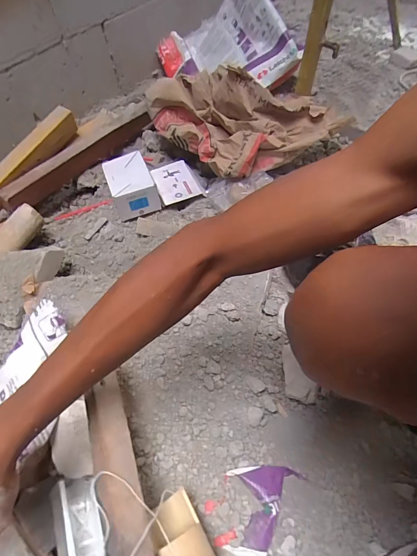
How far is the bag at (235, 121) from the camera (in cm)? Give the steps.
Edge pixels: (145, 93), (351, 120)
True span: about 51.8 cm
Span in pixels = sqrt((351 - 145)^2 + (120 - 93)^2) = 208 px
Focal length: about 320 px
Depth = focal length * true span / span in pixels = 320 * 51.8 / 208 = 79.7 cm
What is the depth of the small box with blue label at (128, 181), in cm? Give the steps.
Edge pixels: (119, 156), (141, 216)
True span: about 15.3 cm
Span in pixels = sqrt((141 - 119)^2 + (216 - 156)^2) = 64 px
Depth = focal length * true span / span in pixels = 320 * 15.3 / 64 = 76.5 cm
